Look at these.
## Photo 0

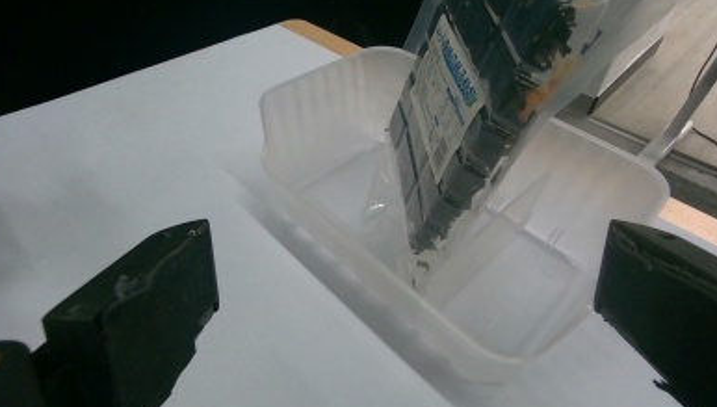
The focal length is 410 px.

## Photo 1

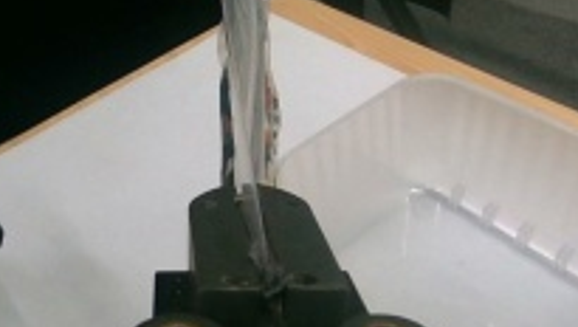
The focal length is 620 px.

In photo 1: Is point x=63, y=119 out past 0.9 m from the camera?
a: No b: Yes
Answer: a
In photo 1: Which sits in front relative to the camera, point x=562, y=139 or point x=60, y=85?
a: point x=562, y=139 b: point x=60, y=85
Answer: a
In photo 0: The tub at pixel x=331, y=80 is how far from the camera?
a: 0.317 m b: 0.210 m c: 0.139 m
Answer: a
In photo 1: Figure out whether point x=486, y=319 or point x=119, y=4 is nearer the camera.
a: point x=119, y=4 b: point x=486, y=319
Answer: b
